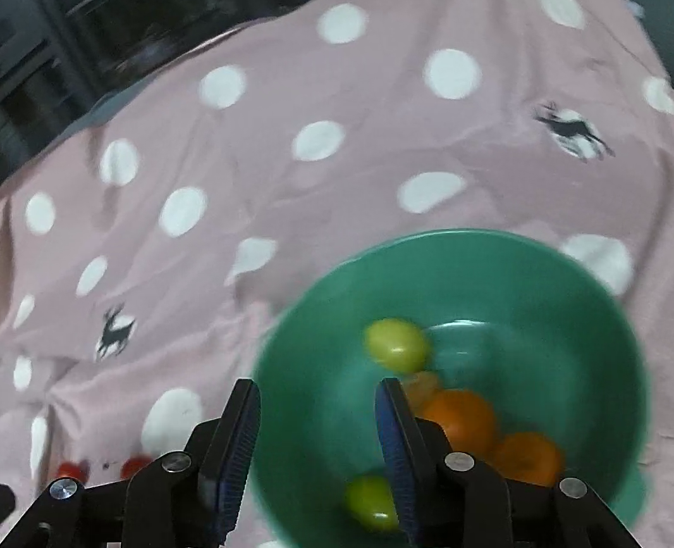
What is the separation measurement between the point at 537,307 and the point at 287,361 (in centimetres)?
15.8

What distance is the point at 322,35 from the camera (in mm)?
487

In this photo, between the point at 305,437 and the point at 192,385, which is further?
the point at 192,385

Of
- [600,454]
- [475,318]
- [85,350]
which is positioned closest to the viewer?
[600,454]

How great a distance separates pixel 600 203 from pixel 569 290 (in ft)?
0.613

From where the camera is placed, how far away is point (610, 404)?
0.157 meters

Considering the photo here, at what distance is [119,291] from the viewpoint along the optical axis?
463mm

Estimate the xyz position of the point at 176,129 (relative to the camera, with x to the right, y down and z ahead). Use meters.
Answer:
(-0.234, -0.215, 0.512)

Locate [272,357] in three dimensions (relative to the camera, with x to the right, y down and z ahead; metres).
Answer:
(-0.037, 0.048, 0.219)

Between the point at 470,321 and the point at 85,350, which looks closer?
the point at 470,321

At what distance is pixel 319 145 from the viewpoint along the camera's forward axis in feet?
1.563

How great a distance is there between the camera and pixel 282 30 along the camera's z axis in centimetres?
50.1

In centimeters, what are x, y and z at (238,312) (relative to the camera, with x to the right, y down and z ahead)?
(-8.1, 3.1, 31.3)

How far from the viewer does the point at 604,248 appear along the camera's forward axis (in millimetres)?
274

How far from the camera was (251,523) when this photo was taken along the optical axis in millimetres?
207

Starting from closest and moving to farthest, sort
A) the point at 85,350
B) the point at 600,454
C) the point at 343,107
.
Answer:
1. the point at 600,454
2. the point at 85,350
3. the point at 343,107

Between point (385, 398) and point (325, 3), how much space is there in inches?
22.87

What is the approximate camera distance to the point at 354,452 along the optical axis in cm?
22.7

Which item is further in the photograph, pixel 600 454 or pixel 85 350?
pixel 85 350

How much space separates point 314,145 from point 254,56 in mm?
185

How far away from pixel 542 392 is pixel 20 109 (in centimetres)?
145.5

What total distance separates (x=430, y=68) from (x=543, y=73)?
14.7 cm

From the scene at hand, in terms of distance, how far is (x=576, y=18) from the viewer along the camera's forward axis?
351mm
